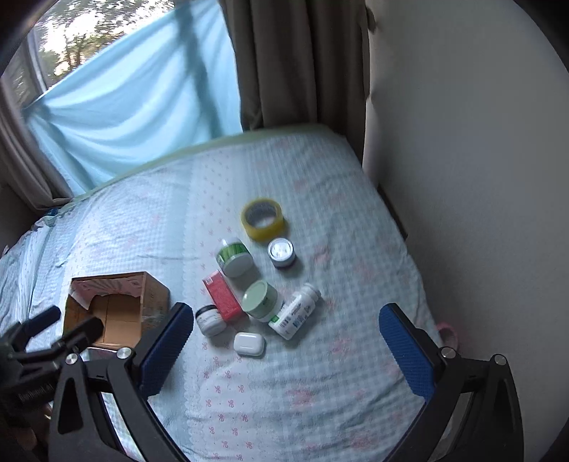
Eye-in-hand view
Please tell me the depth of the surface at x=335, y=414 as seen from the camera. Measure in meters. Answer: Looking through the camera, the surface at x=335, y=414 is about 0.262 m away.
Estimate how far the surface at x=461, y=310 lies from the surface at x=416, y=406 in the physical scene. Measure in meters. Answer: Straight-line distance, the surface at x=416, y=406 to the surface at x=461, y=310: 0.272 m.
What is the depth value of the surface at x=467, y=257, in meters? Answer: In this image, the depth of the surface at x=467, y=257 is roughly 0.373 m.
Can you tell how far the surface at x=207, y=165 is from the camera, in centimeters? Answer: From where the picture was taken, the surface at x=207, y=165 is about 66.1 cm away.
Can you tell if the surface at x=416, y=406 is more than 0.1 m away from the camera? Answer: Yes
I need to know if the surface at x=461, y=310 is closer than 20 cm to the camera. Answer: No
